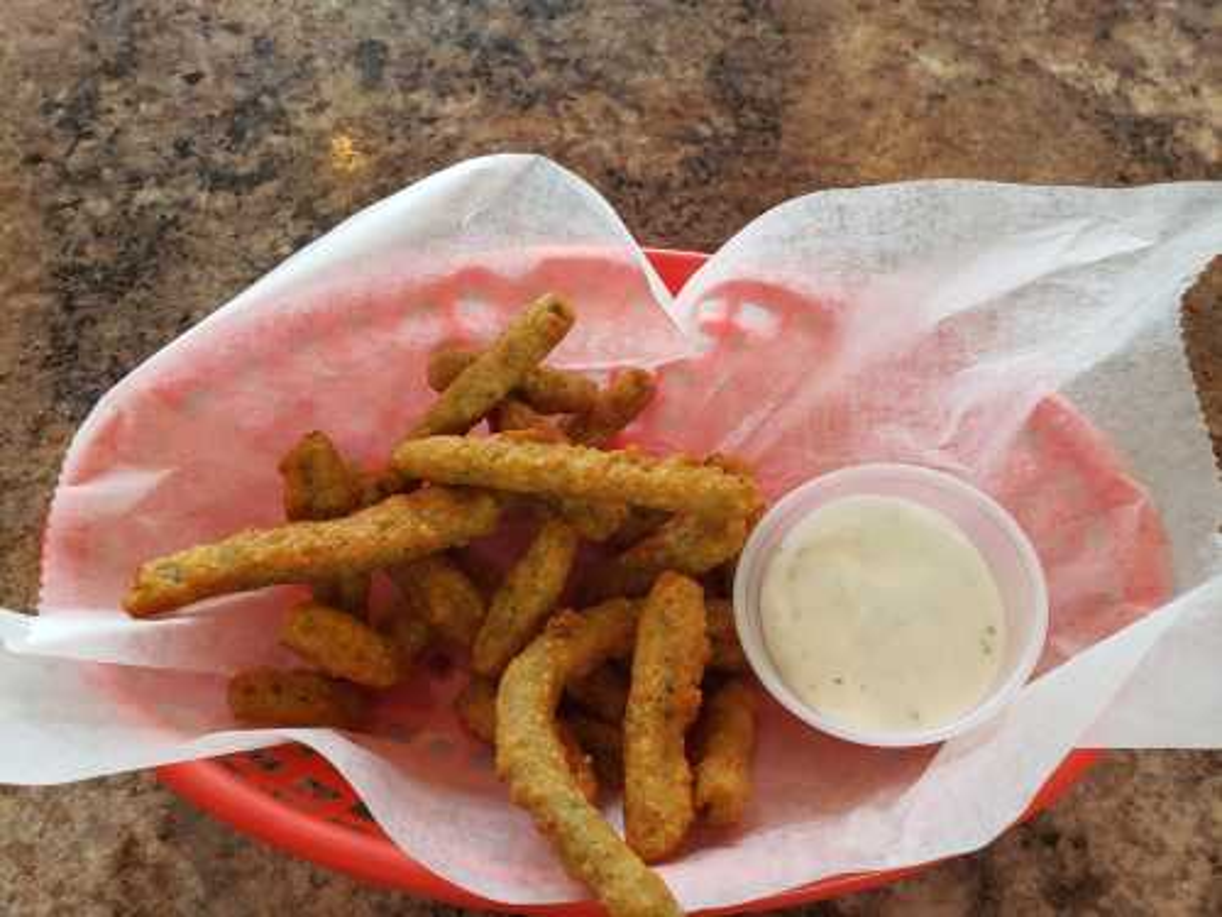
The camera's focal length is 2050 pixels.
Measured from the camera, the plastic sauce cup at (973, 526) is 47.7 centimeters away.
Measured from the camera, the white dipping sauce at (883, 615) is 45.5 centimeters away.
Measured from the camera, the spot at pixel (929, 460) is 49.2 centimeters away.
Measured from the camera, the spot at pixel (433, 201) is 47.4 centimeters away.
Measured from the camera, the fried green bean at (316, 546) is 43.1 centimeters away.
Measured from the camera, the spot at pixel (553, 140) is 59.0 centimeters away.
